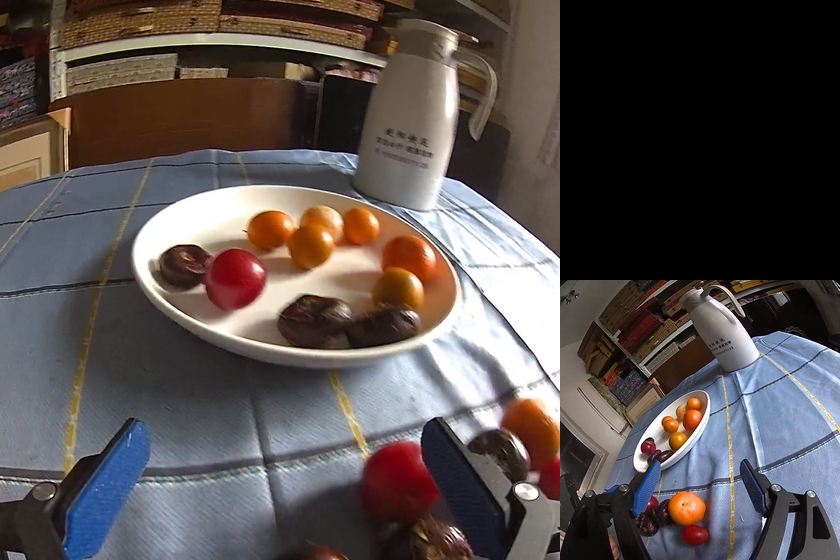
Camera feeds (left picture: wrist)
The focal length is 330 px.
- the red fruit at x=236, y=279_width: 0.040 metres
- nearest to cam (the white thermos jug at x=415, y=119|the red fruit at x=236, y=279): the red fruit
